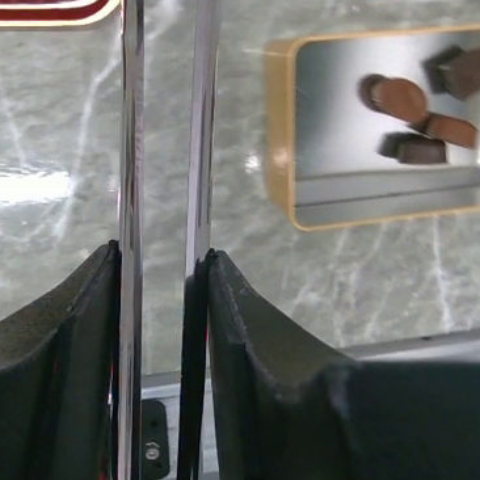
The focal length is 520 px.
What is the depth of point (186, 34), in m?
0.321
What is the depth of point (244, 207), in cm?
36.0
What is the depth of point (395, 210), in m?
0.377
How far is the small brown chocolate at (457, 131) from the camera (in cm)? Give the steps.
True size ≈ 3.5 cm
Edges: (426, 124), (476, 136)
Size in pixels = √((476 - 426)² + (136 - 124)²) = 51 px
Distance from the camera = focal length × true size / size in pixels = 520 × 3.5 / 51 = 35.7 cm
